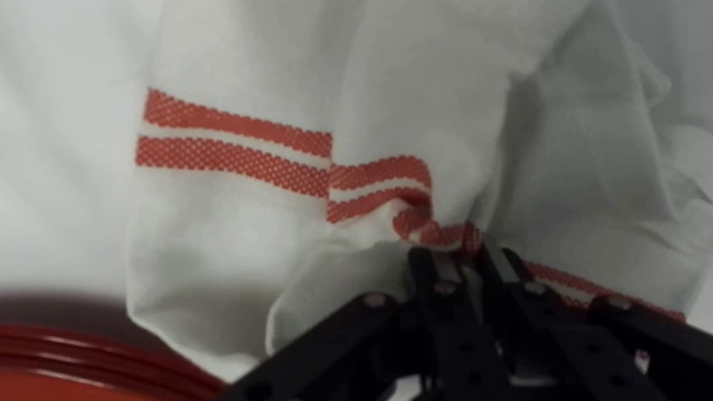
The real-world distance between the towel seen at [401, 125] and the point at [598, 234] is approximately 8 cm.
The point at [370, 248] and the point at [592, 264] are 8 cm apart.
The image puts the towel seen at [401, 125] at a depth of 15 cm.
